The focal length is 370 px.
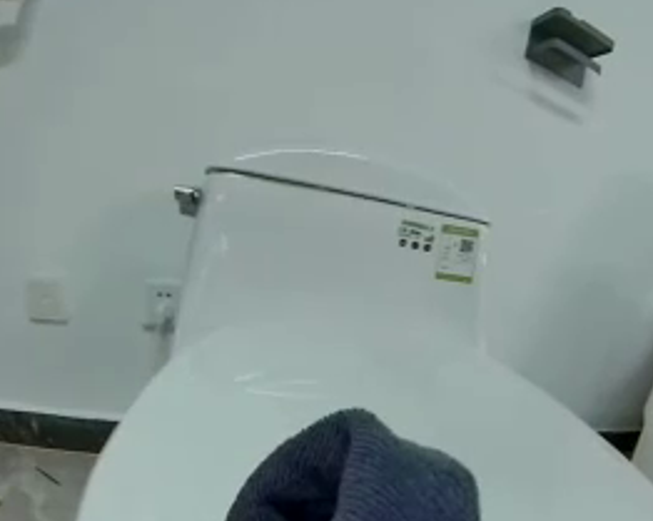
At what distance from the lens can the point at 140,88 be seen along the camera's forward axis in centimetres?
68.0

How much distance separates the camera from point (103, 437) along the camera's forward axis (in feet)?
2.454

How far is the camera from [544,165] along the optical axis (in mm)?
799

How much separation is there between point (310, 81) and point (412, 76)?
7.83 inches

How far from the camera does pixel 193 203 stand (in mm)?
435

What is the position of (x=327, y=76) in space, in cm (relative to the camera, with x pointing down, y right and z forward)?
(-35.2, -0.4, 72.2)

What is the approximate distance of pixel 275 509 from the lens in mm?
86

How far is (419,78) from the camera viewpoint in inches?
29.20

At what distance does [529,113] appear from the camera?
0.777 m

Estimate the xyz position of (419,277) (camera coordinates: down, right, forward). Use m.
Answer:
(0.020, 0.119, 0.475)

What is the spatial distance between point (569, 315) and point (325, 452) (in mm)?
1018

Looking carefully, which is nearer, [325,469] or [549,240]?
[325,469]

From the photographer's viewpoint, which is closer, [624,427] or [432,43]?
[432,43]

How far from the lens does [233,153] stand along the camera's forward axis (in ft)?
2.365

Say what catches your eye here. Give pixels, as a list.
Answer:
- lid (223, 439)

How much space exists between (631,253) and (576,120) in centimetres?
40.8

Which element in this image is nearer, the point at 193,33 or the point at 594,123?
the point at 193,33

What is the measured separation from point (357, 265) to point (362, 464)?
39.6 cm
